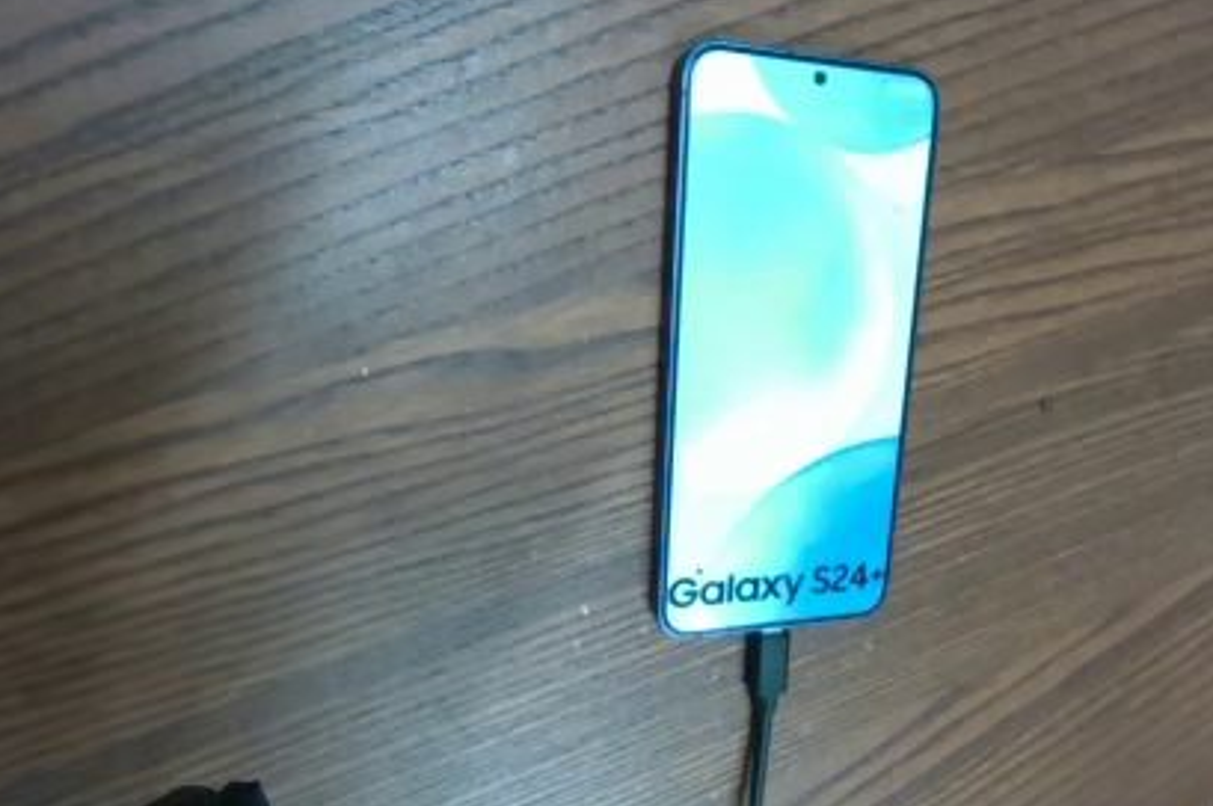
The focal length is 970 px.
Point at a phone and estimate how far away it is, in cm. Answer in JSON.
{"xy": [805, 128], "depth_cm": 24.9}
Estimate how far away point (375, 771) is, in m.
0.259
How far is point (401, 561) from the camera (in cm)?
24.6
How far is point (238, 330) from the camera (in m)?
0.218
